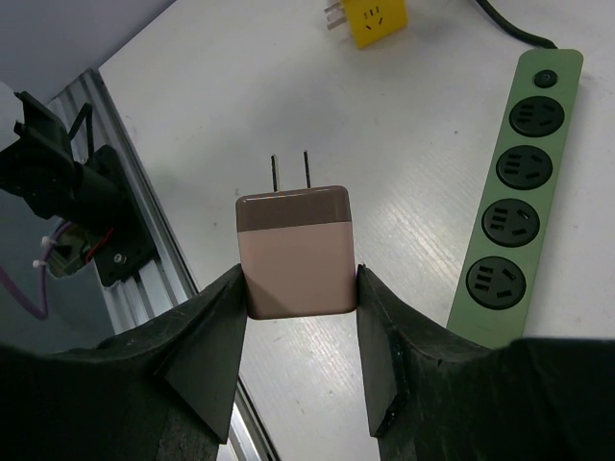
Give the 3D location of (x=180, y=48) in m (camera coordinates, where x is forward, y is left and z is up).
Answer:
(0.540, 0.194, 0.260)

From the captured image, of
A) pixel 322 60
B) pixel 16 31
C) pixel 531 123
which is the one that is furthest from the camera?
pixel 16 31

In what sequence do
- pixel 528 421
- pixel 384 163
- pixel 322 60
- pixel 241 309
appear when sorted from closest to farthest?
pixel 528 421
pixel 241 309
pixel 384 163
pixel 322 60

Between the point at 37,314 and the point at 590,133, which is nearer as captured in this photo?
the point at 590,133

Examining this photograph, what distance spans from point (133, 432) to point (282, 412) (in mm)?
266

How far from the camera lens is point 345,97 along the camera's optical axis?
39.7 cm

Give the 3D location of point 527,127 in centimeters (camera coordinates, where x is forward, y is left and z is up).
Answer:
(28.3, -16.0, 7.7)

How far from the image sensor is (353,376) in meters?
0.292

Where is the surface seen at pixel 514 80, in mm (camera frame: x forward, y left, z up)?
(304, -162, 121)

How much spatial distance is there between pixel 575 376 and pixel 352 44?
0.448 m

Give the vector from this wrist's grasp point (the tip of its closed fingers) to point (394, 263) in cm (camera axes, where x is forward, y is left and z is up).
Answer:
(16.4, -7.1, -1.0)

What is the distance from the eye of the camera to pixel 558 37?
13.17 inches

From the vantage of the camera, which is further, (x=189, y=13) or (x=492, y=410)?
(x=189, y=13)

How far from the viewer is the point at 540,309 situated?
263 mm

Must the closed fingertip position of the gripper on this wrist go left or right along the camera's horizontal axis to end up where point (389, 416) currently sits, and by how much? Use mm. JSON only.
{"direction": "right", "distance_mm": 21}

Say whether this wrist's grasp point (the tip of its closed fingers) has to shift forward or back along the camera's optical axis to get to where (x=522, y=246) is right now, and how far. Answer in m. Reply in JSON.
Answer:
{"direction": "forward", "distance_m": 0.107}

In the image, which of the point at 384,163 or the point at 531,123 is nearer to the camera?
the point at 531,123

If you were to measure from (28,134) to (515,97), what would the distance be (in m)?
0.405

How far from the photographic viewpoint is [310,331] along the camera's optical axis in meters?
0.317

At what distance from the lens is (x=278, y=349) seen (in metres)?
0.322

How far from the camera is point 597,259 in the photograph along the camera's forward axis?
10.32 inches

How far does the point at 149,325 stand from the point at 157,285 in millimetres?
329

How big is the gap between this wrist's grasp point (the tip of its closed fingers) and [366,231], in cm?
19.1

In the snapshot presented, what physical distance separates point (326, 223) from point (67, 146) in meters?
0.356

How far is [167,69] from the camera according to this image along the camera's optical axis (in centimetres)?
53.1

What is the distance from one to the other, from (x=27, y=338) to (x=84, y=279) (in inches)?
3.72

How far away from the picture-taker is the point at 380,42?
16.05 inches
